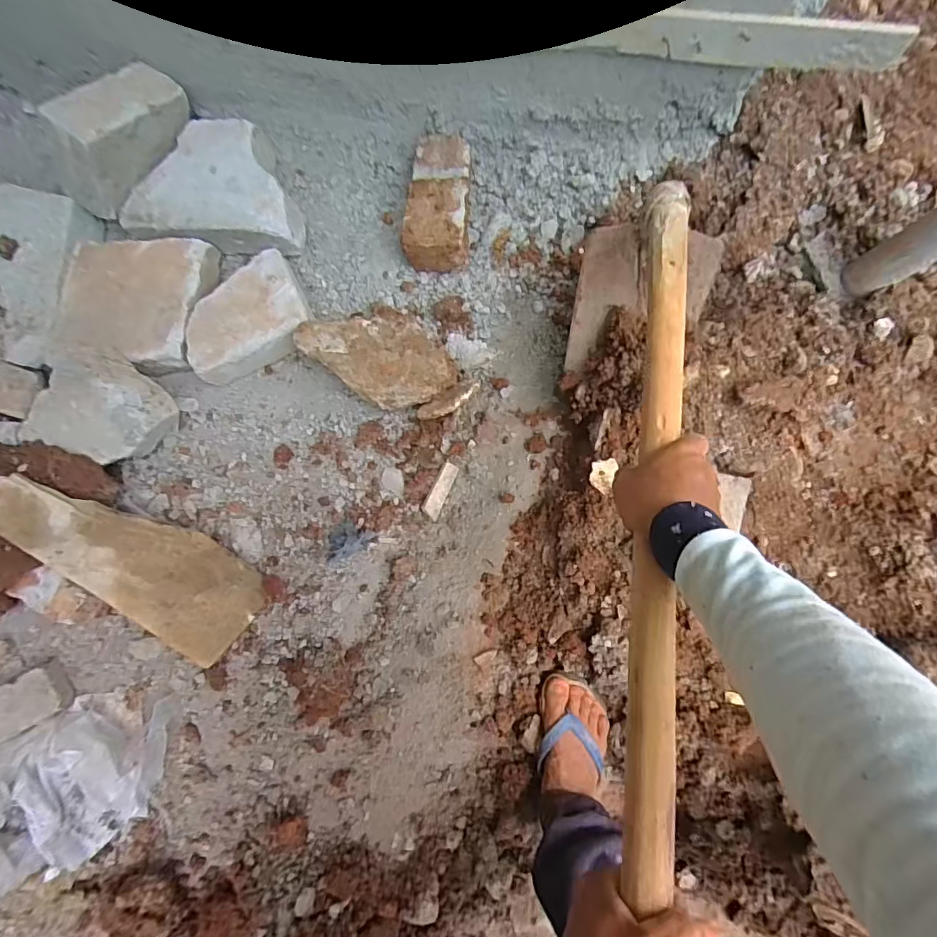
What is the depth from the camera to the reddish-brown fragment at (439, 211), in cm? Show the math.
Edges: (437, 133), (433, 273)
True span across the line of sight ≈ 22.9 cm
Span in pixels = √((437 − 433)² + (273 − 133)²) = 140 px
Focal length ≈ 500 px
Depth = focal length × true span / span in pixels = 500 × 22.9 / 140 = 81.8 cm
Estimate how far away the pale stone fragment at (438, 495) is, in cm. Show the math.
Edges: (454, 464), (427, 517)
True span across the line of sight ≈ 9.5 cm
Span in pixels = √((454 − 427)² + (517 − 464)²) = 59 px
Depth = focal length × true span / span in pixels = 500 × 9.5 / 59 = 80.5 cm
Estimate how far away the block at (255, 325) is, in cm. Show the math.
Edges: (191, 368), (298, 283)
True span across the line of sight ≈ 22.0 cm
Span in pixels = √((298 − 191)² + (368 − 283)²) = 137 px
Depth = focal length × true span / span in pixels = 500 × 22.0 / 137 = 80.3 cm
